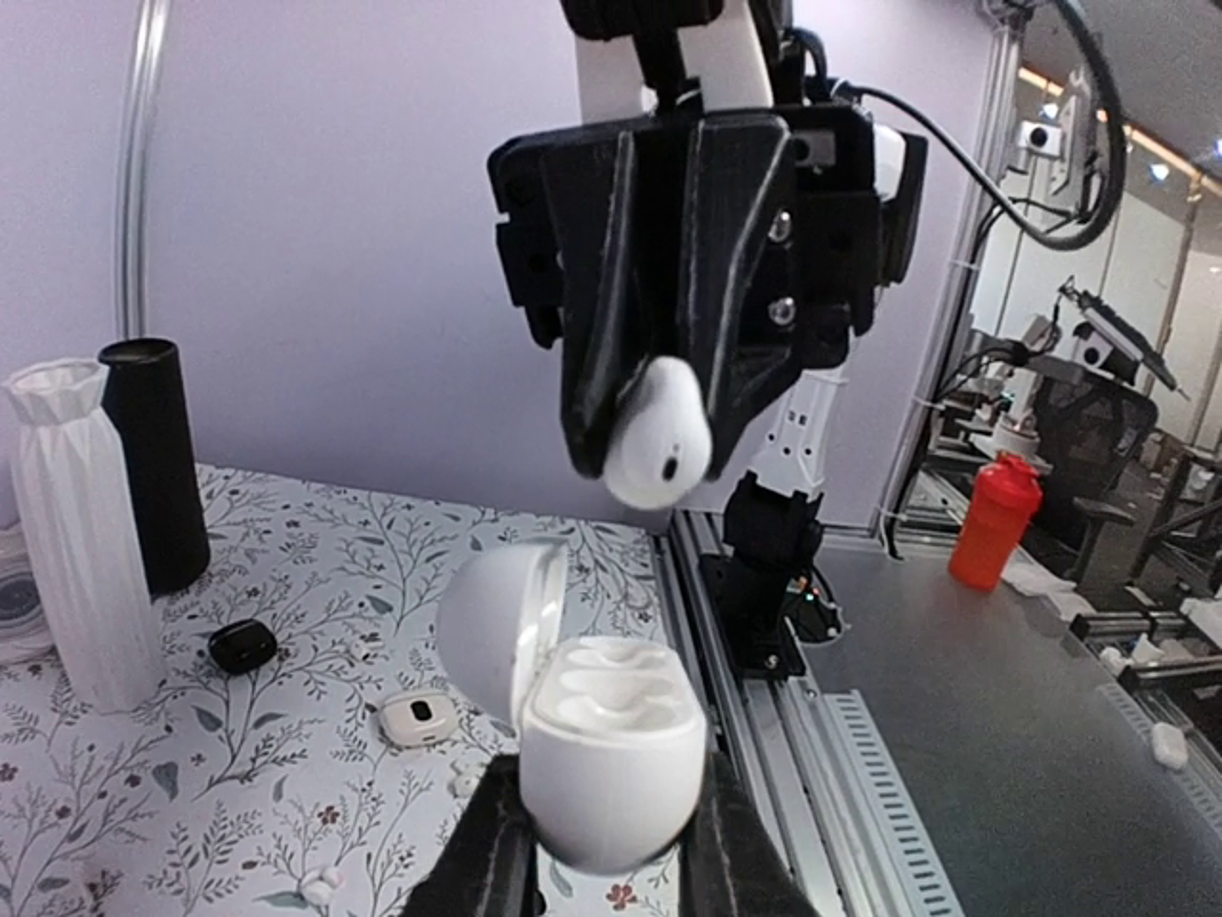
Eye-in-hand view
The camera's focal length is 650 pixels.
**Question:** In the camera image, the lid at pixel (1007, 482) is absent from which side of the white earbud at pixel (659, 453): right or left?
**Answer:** Left.

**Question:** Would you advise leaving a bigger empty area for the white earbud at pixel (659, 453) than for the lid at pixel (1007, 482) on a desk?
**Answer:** No.

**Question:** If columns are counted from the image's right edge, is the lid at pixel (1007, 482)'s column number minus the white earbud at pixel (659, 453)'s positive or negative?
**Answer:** Negative.

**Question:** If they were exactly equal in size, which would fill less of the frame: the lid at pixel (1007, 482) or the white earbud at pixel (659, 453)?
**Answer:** The lid.

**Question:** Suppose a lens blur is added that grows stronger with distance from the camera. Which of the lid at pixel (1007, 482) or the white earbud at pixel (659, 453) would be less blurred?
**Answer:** The white earbud.

